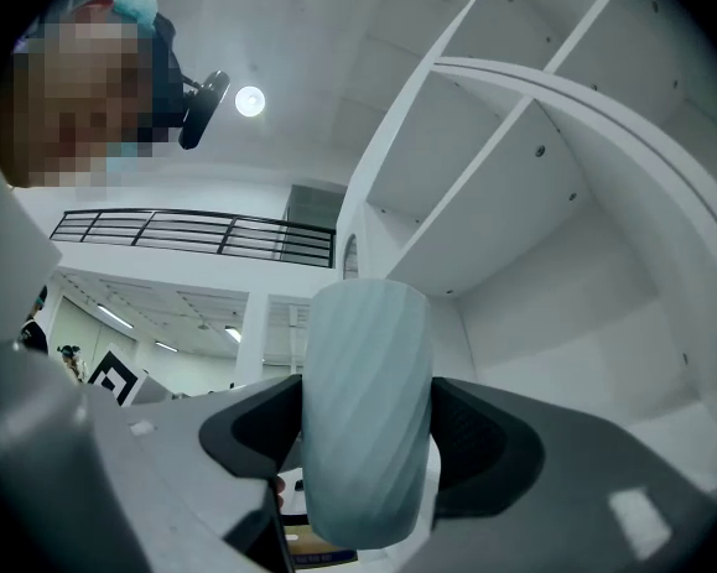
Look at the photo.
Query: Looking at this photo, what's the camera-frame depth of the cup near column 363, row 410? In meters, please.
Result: about 0.063 m
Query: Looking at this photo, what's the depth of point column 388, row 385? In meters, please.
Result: about 0.067 m
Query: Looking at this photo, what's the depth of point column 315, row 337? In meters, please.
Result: about 0.084 m
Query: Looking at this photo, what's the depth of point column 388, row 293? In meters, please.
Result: about 0.082 m
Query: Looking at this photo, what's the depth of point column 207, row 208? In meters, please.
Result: about 2.499 m
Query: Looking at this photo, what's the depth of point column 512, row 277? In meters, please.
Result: about 0.310 m
